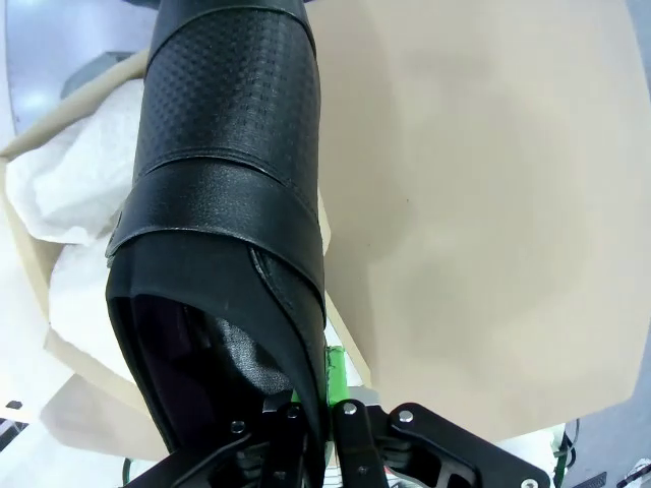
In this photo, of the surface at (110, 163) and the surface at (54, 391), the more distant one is the surface at (54, 391).
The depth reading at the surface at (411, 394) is forty-four centimetres.
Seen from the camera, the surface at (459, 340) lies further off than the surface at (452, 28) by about eleven centimetres.
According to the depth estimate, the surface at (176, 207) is nine centimetres from the camera.
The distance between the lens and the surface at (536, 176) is thirty-four centimetres.
